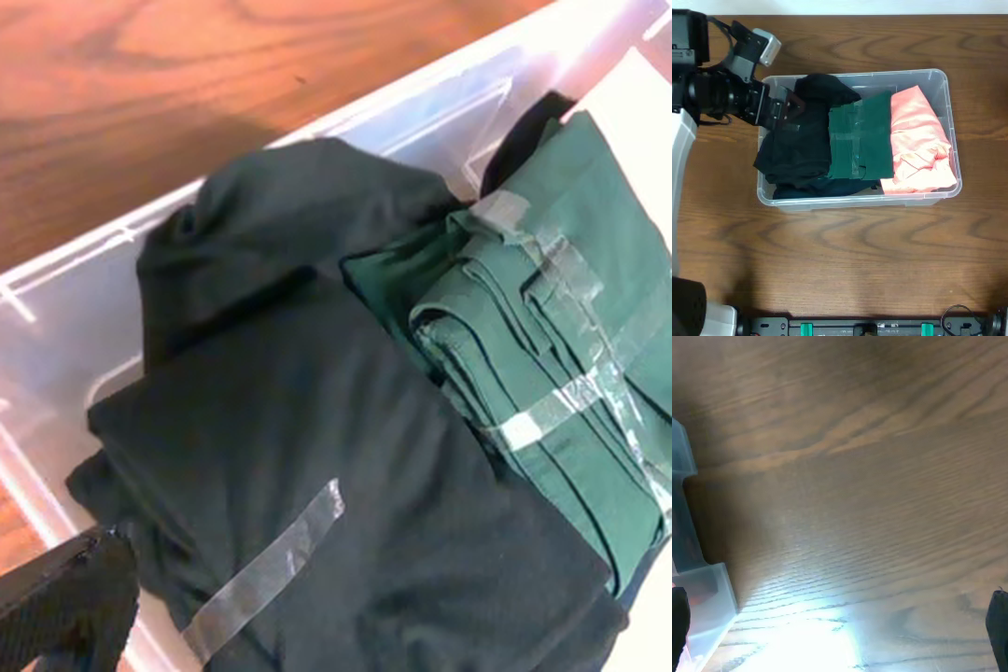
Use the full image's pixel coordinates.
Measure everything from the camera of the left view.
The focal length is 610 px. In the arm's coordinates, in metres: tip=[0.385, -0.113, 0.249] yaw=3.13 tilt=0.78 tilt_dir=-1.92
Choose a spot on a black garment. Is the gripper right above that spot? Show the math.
Black garment: pixel (316, 430)
Spot straight below the gripper: (300, 526)
Offset right in the image ≈ 0.005 m
Offset up in the image ≈ 0.033 m
Image right, in the arm's axes = (cos(yaw), sin(yaw)) = (cos(3.13), sin(3.13)) = (-1.000, 0.012)
Image up, in the arm's axes = (-sin(yaw), cos(yaw)) = (-0.012, -1.000)
Move = offset right * image right + offset up * image up = 0.005 * (-1.000, 0.012) + 0.033 * (-0.012, -1.000) = (-0.005, -0.033) m
Goal = tip + move = (0.385, -0.113) + (-0.005, -0.033) = (0.380, -0.146) m
Length of the move = sqrt((-0.005)^2 + (-0.033)^2) = 0.033 m
Lined up (within 0.02 m)? 0.033 >= 0.02, so no
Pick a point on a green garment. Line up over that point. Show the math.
Green garment: pixel (596, 355)
Spot straight below the gripper: (300, 526)
Offset right in the image ≈ 0.110 m
Offset up in the image ≈ 0.065 m
Image right, in the arm's axes = (cos(yaw), sin(yaw)) = (cos(3.13), sin(3.13)) = (-1.000, 0.012)
Image up, in the arm's axes = (-sin(yaw), cos(yaw)) = (-0.012, -1.000)
Move = offset right * image right + offset up * image up = 0.110 * (-1.000, 0.012) + 0.065 * (-0.012, -1.000) = (-0.111, -0.064) m
Goal = tip + move = (0.385, -0.113) + (-0.111, -0.064) = (0.274, -0.177) m
Length of the move = sqrt((-0.111)^2 + (-0.064)^2) = 0.128 m
Lined up already (within 0.02 m)? 0.128 >= 0.02, so no
